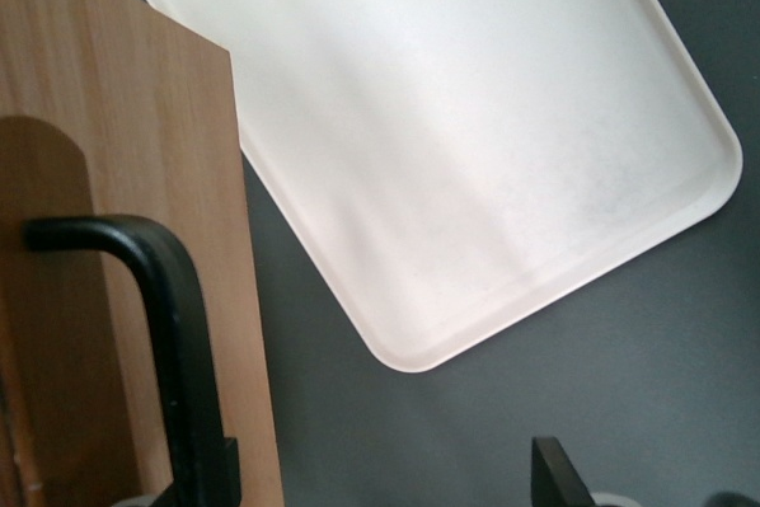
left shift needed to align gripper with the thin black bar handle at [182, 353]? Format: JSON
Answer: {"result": true}
